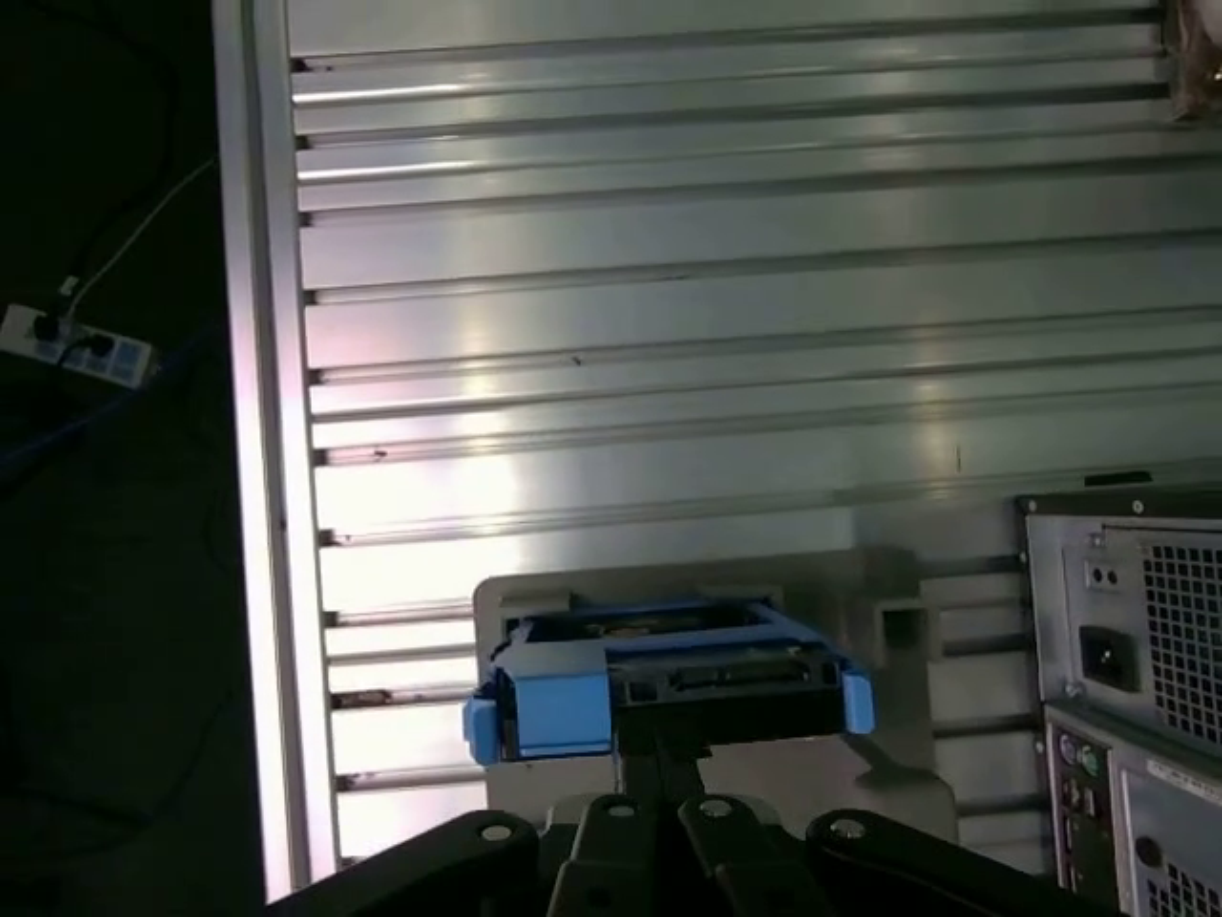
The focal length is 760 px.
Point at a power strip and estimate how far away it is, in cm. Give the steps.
Position in the image: (128, 363)
Endpoints: (71, 371), (84, 325)
Size in pixels = sqrt((84 - 71)**2 + (371 - 325)**2) = 48 px
Actual size ~ 7.4 cm
Depth = focal length * actual size / size in pixels = 760 * 7.4 / 48 = 117.2 cm
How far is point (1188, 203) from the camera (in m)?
0.386
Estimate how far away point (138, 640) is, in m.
1.168
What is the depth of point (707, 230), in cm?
38.0
